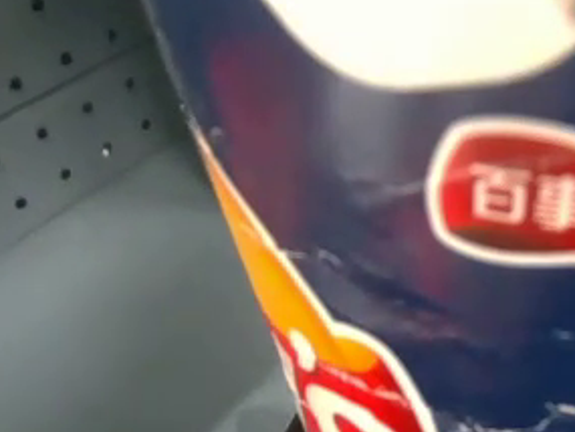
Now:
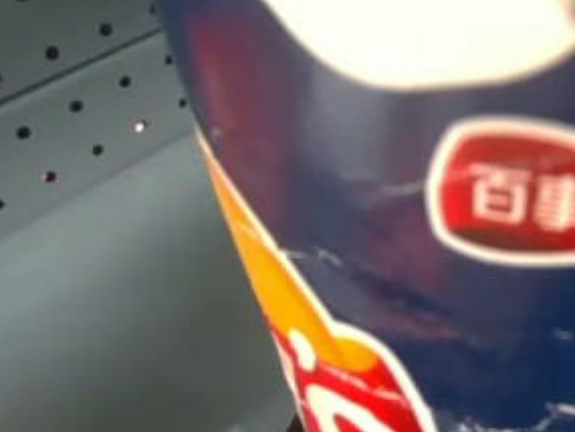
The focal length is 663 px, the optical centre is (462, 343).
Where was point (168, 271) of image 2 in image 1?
[139, 289]
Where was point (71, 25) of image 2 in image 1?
[32, 56]
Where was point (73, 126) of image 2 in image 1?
[40, 153]
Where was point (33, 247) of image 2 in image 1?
[7, 272]
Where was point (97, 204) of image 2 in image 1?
[68, 228]
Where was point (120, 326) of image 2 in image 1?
[94, 343]
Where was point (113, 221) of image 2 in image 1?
[84, 243]
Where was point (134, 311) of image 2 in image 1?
[107, 329]
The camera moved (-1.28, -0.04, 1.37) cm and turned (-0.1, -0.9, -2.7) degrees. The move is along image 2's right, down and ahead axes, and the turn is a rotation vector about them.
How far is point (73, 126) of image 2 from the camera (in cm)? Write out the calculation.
Match in image 1: (40, 153)
Lens distortion: small
Without the rotation = (40, 153) rotated by (0.1, 0.9, 2.7) degrees = (64, 134)
Disparity in x = 64 − 73 = -9 px, too small to triangulate
Estimated depth ≈ 29.0 cm
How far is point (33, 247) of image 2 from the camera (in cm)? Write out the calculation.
Match in image 1: (7, 272)
Lens distortion: too large to triangulate
Estimated depth ≈ 28.9 cm
